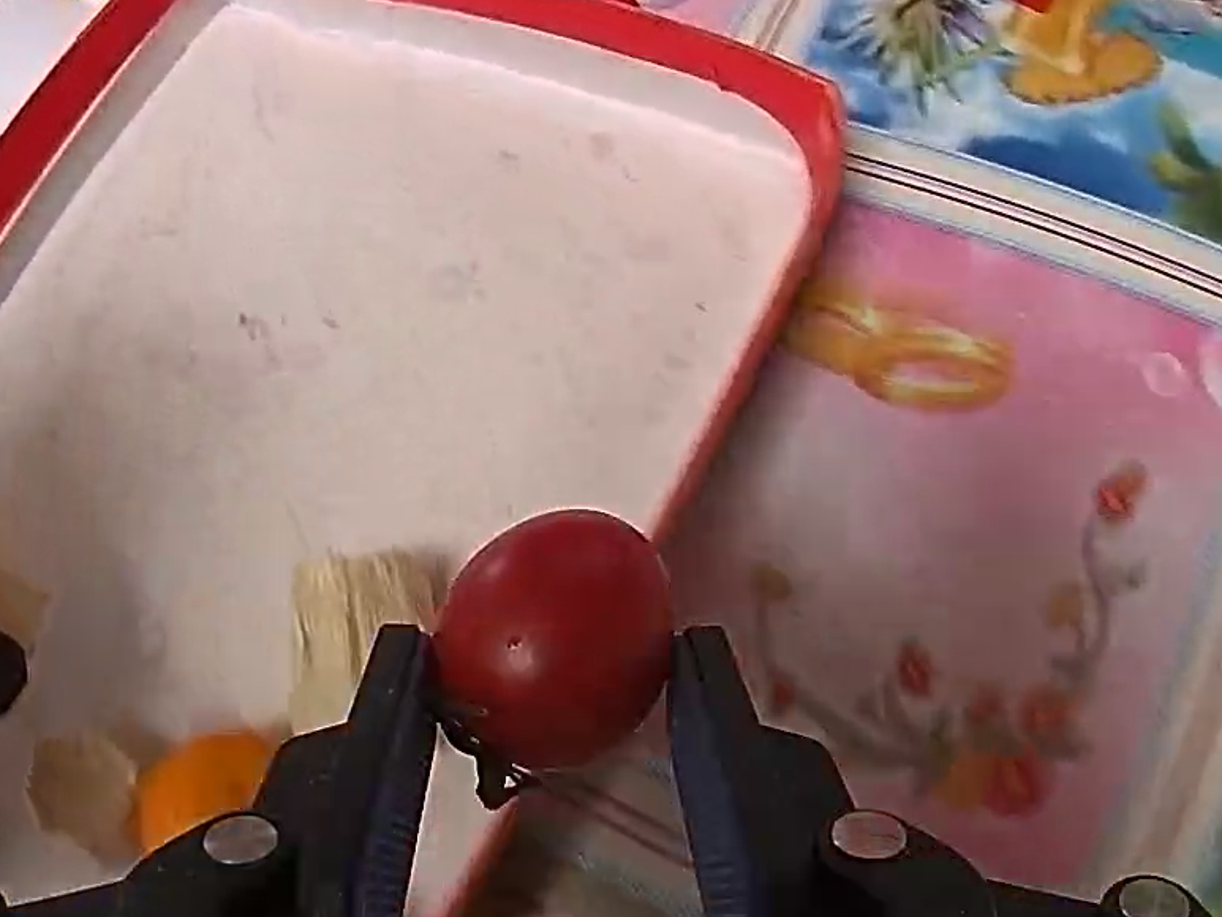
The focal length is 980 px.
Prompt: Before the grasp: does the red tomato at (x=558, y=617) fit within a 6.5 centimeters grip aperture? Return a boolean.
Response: true

